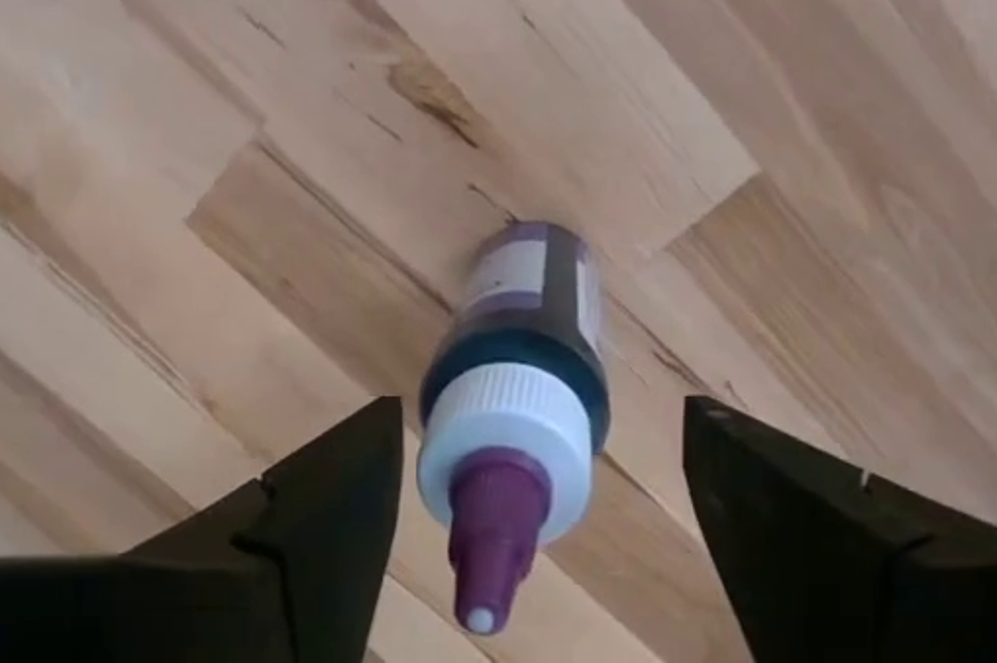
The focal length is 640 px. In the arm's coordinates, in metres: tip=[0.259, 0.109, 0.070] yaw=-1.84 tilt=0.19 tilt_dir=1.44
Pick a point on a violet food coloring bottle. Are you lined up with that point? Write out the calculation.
Violet food coloring bottle: pixel (521, 330)
Spot straight below the gripper: (549, 419)
Error right in the image ≈ -0.005 m
Error up in the image ≈ 0.016 m
Image right, in the arm's axes = (cos(yaw), sin(yaw)) = (cos(-1.84), sin(-1.84)) = (-0.266, -0.964)
Image up, in the arm's axes = (-sin(yaw), cos(yaw)) = (0.964, -0.266)
Move = error right × image right + error up × image up = -0.005 × (-0.266, -0.964) + 0.016 × (0.964, -0.266) = (0.017, 0.001) m
New position = tip + move = (0.259, 0.109) + (0.017, 0.001) = (0.276, 0.110) m
Length of the move = √(0.017² + 0.001²) = 0.017 m
Lined up (within 0.02 m)? 0.017 < 0.02, so yes
